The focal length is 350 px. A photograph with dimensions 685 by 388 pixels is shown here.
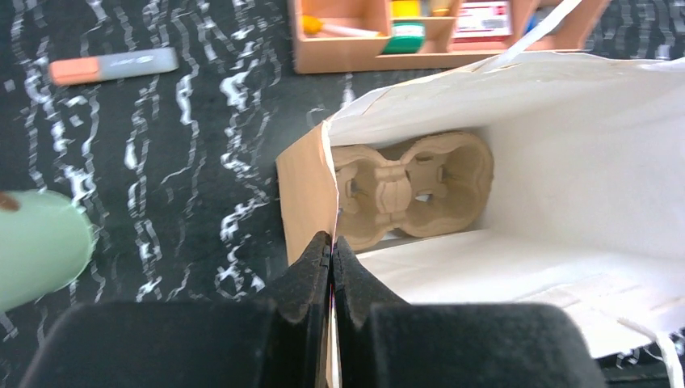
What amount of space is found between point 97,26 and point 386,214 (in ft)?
1.169

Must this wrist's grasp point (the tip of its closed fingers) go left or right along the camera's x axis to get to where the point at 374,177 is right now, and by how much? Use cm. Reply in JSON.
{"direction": "right", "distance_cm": 3.2}

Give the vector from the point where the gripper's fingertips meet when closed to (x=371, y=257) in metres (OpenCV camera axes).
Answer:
(0.034, 0.035, 0.161)

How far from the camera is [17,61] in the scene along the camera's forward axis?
13.81 inches

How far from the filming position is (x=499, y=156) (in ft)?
0.933

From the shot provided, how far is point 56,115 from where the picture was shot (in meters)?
0.357

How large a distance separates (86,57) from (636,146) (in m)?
0.476

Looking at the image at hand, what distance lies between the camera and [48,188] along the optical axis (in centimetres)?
35.7

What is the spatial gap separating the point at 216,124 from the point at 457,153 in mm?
252

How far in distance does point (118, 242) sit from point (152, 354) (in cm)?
40.2

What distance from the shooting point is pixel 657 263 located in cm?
19.7

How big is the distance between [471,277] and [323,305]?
200 mm

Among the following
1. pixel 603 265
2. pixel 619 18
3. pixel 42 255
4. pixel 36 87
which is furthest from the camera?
pixel 619 18

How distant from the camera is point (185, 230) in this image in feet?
1.237

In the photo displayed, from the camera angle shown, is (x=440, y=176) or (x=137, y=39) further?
(x=137, y=39)

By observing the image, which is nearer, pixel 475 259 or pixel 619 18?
pixel 475 259

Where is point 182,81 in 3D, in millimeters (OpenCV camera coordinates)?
(-165, -125, 374)

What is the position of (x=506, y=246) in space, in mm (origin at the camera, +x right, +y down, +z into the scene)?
(138, 39, 281)

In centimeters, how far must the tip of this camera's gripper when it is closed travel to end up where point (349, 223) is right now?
15.2

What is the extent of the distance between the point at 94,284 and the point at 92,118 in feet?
0.572

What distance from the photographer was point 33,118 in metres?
0.354

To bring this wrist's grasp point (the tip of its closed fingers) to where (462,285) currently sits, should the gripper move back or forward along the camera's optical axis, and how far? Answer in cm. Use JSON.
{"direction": "forward", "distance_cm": 9.5}

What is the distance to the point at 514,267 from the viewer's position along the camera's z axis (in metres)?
0.251

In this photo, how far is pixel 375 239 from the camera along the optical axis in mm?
298

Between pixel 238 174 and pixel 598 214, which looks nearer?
pixel 598 214

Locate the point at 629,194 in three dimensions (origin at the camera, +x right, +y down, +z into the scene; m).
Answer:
(0.176, -0.002, 0.207)

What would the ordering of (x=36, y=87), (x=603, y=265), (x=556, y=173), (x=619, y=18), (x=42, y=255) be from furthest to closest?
(x=619, y=18)
(x=36, y=87)
(x=42, y=255)
(x=556, y=173)
(x=603, y=265)
